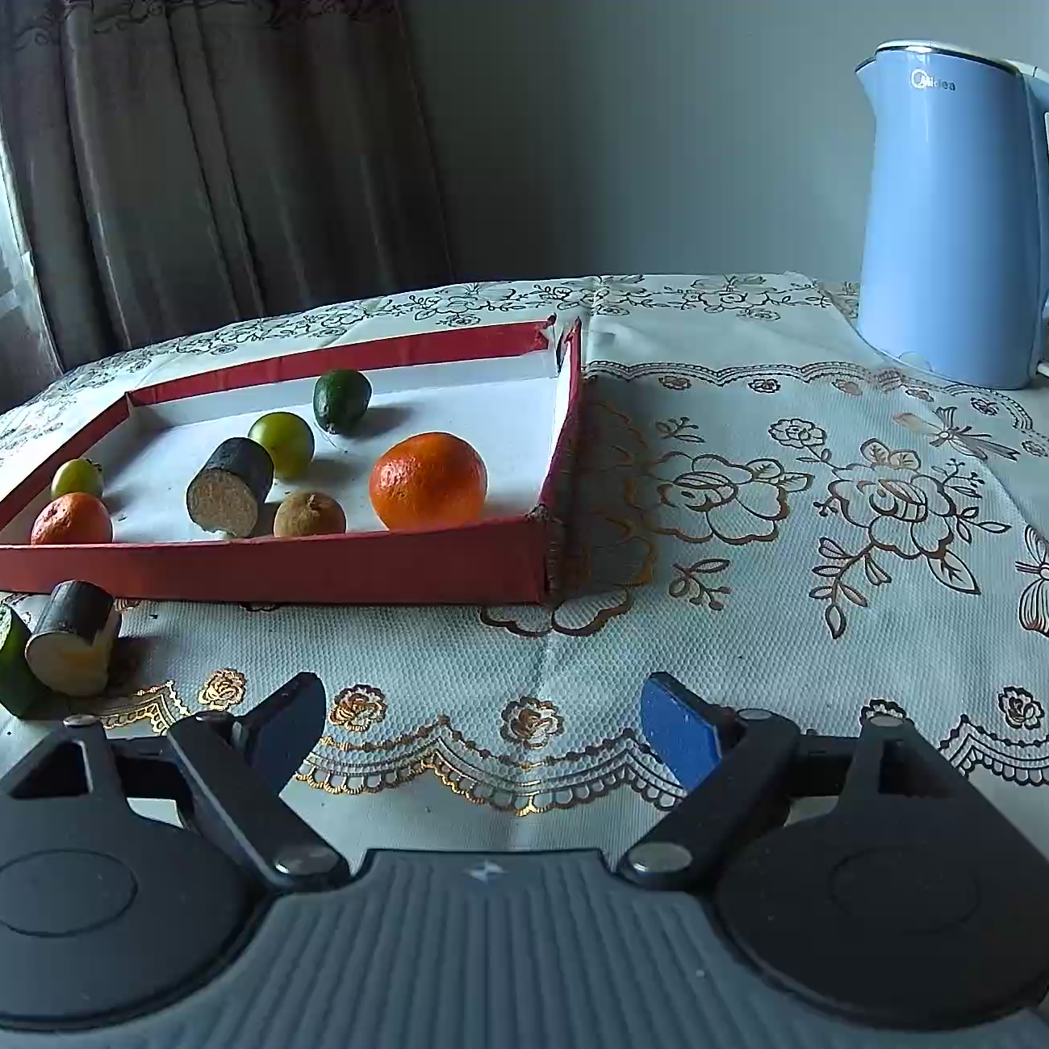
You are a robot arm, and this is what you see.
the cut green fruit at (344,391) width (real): 3 cm
